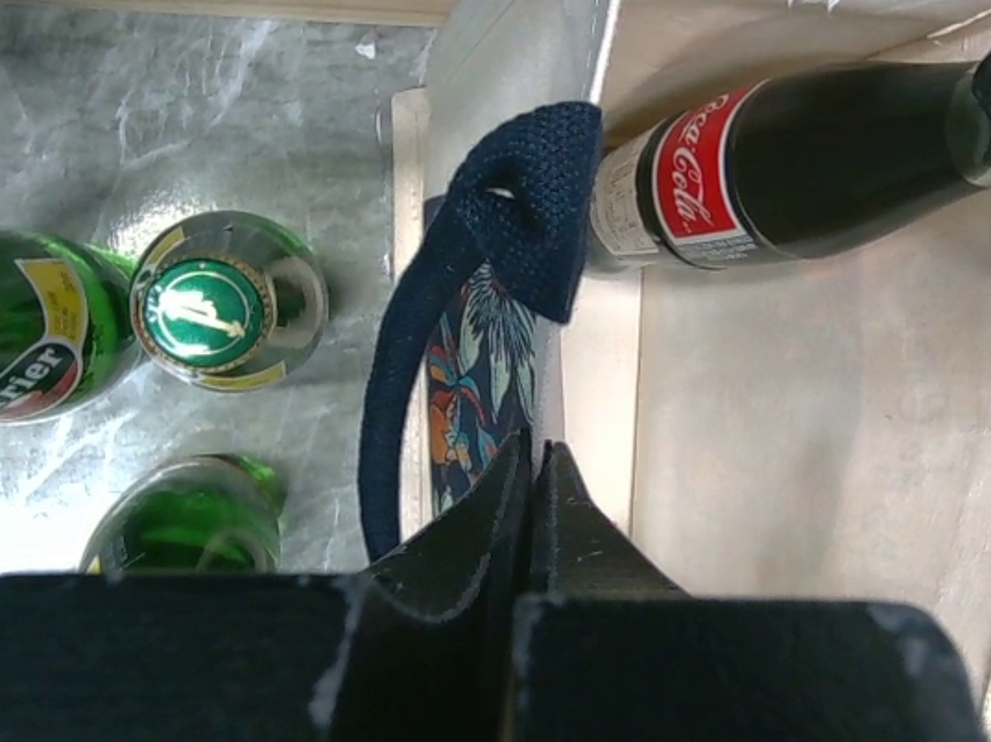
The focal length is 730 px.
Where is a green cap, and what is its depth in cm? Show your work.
Location: (205, 318)
Endpoints: (195, 367), (216, 259)
Size in pixels = √((216 − 195)² + (367 − 259)²) = 110 px
Physical size ≈ 2.5 cm
Distance from the camera = focal length × physical size / size in pixels = 730 × 2.5 / 110 = 16.6 cm
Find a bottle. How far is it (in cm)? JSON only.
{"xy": [812, 163], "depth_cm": 20.4}
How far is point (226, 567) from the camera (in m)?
0.244
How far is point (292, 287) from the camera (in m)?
0.240
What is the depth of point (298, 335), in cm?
24.5
